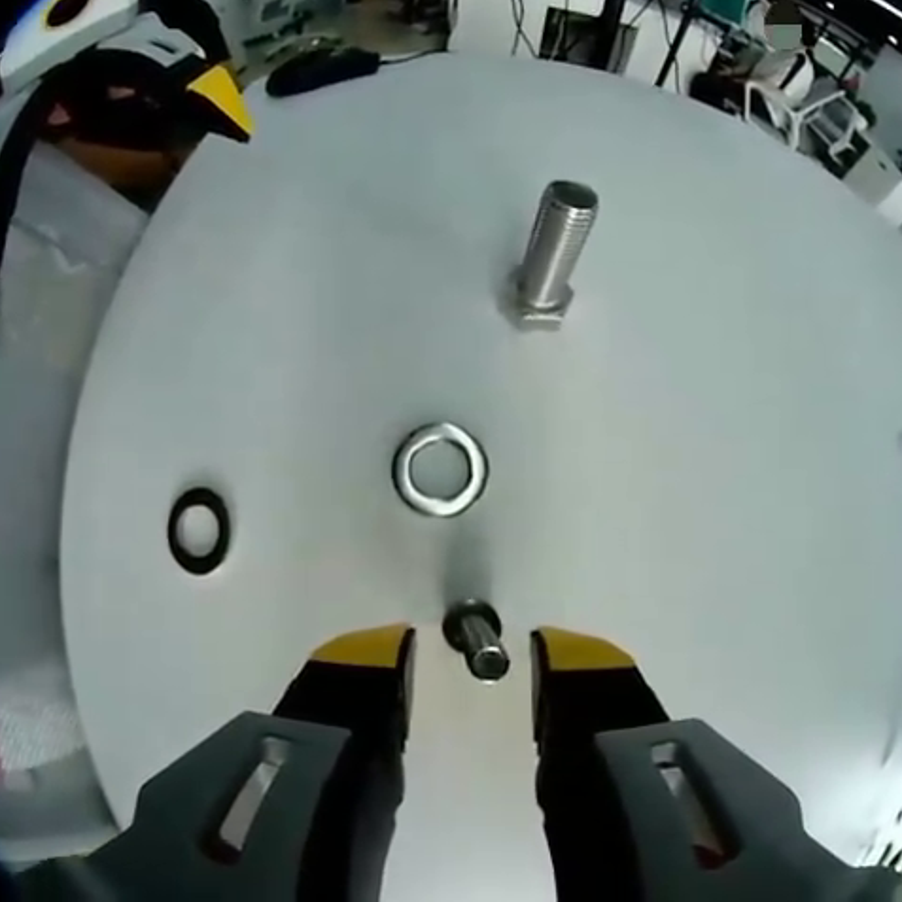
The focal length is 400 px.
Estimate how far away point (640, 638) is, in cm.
13.4
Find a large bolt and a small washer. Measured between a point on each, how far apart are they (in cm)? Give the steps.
Large bolt: at (564, 220), depth ≈ 11.1 cm
Small washer: at (451, 433), depth ≈ 15.1 cm
Gap across the image ≈ 7.8 cm
Depth gap = 15.1 − 11.1 = 4.0 cm
Total distance = √(gap across the image² + depth gap²) = √(7.8² + 4.0²) = 8.8 cm
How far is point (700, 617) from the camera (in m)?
0.136
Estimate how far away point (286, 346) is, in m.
0.162
